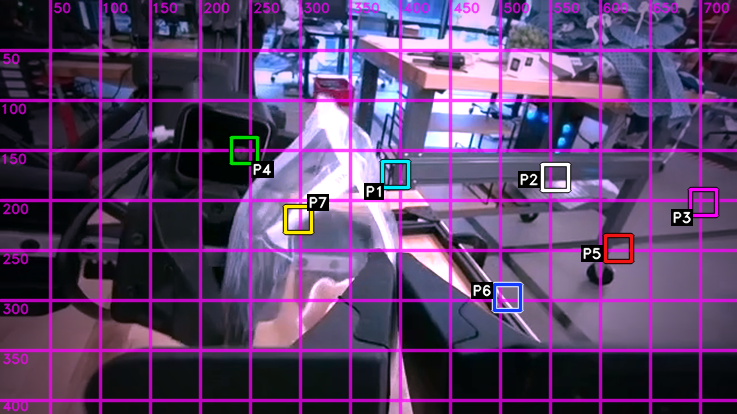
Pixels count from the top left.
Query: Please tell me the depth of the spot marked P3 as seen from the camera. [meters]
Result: ~2.94 m
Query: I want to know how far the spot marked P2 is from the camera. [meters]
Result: ~1.46 m
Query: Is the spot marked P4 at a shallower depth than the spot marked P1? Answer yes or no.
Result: yes
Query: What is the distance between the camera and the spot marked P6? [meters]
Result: ~1.73 m
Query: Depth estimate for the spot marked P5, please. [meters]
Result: ~2.20 m
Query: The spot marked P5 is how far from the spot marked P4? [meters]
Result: ~2.56 m
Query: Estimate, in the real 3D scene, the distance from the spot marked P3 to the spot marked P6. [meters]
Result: ~2.40 m
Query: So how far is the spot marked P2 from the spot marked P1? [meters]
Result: ~0.66 m
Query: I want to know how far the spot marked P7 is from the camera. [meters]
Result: ~0.13 m
